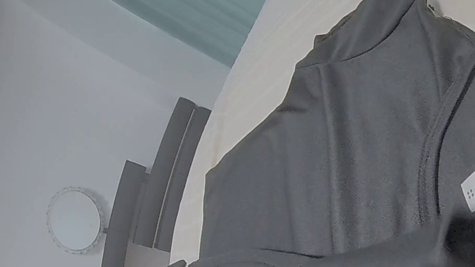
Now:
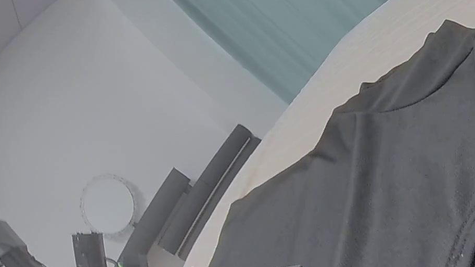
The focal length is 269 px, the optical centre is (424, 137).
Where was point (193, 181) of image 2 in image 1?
[149, 168]
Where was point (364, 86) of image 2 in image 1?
[319, 38]
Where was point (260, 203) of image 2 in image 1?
[239, 165]
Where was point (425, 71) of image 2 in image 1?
[375, 20]
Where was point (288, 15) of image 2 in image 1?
out of view
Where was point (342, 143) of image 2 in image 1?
[310, 94]
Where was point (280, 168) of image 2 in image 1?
[248, 129]
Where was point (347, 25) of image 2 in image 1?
out of view
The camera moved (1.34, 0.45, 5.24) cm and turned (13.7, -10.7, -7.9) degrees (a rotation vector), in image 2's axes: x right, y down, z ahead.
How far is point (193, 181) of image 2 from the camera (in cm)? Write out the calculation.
Match in image 1: (149, 168)
Lens distortion: too large to triangulate
Estimated depth: about 175.6 cm
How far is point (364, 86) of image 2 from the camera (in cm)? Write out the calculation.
Match in image 1: (319, 38)
Lens distortion: too large to triangulate
Estimated depth: about 35.3 cm
